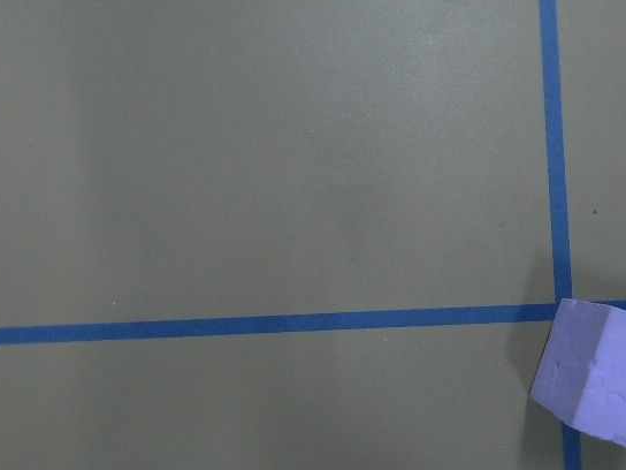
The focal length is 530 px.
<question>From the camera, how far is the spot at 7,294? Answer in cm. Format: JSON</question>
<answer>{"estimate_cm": 32.1}</answer>
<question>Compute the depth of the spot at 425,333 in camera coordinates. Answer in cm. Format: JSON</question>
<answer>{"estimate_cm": 30.6}</answer>
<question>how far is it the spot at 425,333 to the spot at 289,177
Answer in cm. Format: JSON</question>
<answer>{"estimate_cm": 12.1}</answer>
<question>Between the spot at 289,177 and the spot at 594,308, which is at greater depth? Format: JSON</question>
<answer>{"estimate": "spot at 289,177"}</answer>
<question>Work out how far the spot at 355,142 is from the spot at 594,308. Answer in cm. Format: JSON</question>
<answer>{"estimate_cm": 15.7}</answer>
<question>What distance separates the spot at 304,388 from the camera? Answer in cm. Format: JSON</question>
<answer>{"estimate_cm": 30.8}</answer>
